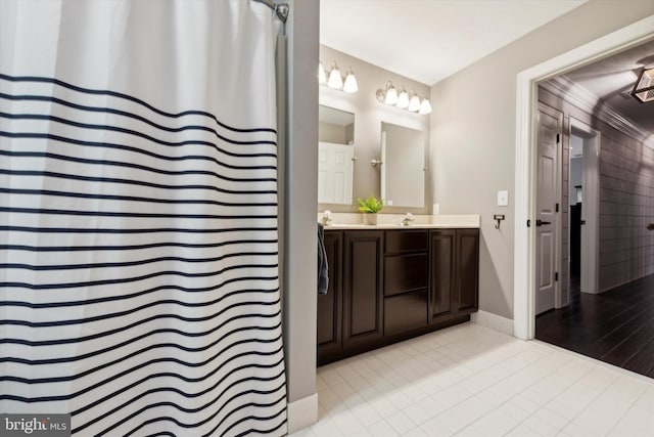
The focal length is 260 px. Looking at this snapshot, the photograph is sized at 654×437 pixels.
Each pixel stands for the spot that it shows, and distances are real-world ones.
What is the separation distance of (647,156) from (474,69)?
14.1 ft

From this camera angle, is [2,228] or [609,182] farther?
[609,182]

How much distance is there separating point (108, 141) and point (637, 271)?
250 inches

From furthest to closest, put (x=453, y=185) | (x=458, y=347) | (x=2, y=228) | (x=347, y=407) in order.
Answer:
(x=453, y=185), (x=458, y=347), (x=347, y=407), (x=2, y=228)

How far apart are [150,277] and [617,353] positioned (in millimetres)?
2835

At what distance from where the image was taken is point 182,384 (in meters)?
0.84

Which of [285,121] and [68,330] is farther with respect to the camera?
[285,121]

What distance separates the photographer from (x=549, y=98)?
2.55m

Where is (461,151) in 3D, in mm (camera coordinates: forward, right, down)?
(2490, 1268, -627)

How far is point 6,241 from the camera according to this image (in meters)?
0.63

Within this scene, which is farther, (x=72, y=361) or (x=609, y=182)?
(x=609, y=182)

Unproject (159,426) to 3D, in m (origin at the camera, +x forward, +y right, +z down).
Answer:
(0.85, -0.54, 0.67)

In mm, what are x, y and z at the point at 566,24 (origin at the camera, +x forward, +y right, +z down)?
(1808, 1642, -1330)

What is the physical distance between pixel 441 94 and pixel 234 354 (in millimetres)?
2888

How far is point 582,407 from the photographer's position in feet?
4.21

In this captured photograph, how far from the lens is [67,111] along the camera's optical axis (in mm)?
677

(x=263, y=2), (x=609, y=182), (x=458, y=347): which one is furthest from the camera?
(x=609, y=182)

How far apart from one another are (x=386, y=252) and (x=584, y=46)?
6.04 feet

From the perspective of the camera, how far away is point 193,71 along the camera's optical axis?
2.75 feet

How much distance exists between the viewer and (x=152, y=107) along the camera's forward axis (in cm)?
81

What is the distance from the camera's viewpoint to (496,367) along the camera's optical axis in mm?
1629

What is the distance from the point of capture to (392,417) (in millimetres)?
1229

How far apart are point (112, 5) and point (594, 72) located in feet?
11.6
